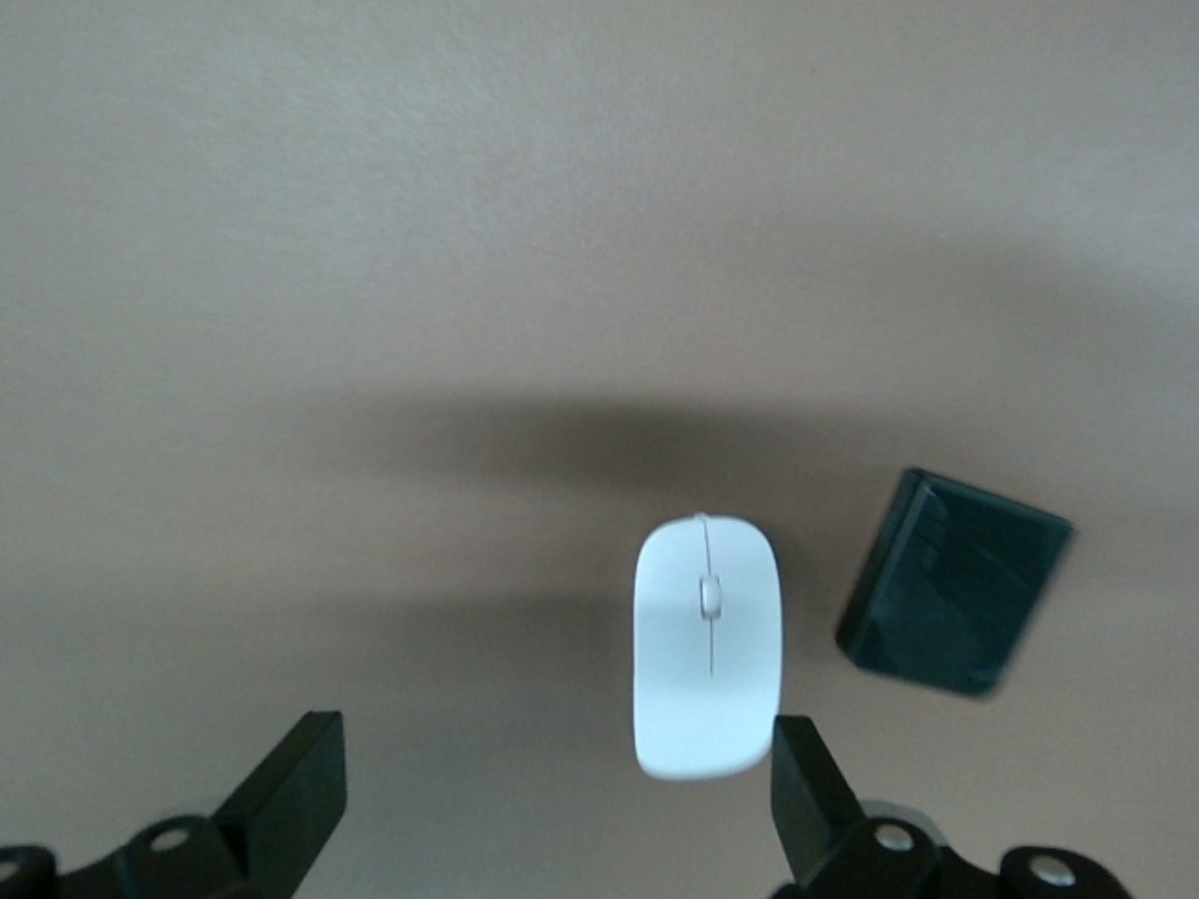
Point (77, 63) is 0 inches above the table.
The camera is 10 inches above the table.
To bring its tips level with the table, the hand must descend 5 inches.
